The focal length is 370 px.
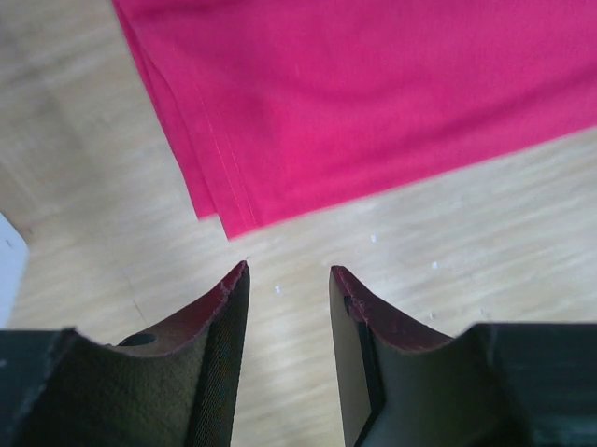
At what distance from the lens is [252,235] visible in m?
0.25

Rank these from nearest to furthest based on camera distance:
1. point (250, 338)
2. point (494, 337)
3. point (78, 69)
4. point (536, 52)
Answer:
point (494, 337)
point (78, 69)
point (536, 52)
point (250, 338)

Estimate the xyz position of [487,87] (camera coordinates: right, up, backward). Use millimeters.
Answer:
(114, 82, -219)

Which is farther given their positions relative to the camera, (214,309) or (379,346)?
(214,309)

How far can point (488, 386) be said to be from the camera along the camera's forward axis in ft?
0.12

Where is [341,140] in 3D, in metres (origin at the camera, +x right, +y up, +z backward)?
(0.026, 0.051, -0.226)

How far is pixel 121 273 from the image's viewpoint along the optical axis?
0.841ft

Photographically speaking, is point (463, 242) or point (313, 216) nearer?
point (313, 216)

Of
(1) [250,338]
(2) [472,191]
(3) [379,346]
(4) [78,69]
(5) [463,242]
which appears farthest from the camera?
(1) [250,338]

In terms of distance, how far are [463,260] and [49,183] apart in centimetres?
29.4

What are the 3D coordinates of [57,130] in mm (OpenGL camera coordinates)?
(-135, 53, -205)

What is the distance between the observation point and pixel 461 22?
199 mm

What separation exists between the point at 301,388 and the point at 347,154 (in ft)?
0.75

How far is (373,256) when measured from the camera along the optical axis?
0.28m

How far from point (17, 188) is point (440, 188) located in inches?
10.59

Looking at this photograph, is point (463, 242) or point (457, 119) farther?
point (463, 242)

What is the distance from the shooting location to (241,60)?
0.650ft

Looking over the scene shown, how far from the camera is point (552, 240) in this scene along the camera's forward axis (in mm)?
289

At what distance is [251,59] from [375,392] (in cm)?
18.1

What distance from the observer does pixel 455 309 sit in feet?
1.03

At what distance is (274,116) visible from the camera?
21.4cm

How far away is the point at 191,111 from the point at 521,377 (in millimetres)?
208

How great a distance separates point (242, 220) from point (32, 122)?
130mm
